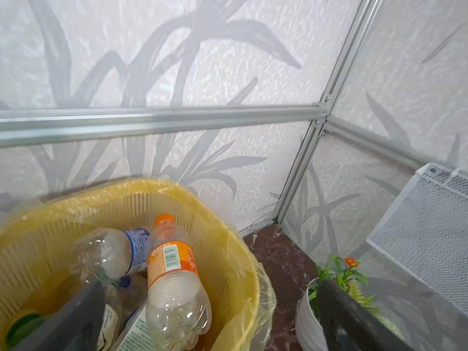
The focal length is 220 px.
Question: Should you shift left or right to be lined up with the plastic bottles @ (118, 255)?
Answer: Confirmed: left.

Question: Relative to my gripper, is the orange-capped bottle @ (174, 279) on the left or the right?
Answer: Left, that's it.

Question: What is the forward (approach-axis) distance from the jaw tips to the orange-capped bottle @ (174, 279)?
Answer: The orange-capped bottle @ (174, 279): 8.9cm.

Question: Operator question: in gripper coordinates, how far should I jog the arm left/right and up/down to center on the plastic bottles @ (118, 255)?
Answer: The gripper should go 11.1cm left and 11.6cm down.

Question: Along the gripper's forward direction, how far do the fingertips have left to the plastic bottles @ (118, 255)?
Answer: I'd say 13.1cm.

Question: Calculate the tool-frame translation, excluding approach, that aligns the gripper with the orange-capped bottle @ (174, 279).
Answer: Shift 3.6cm left and 10.3cm down.

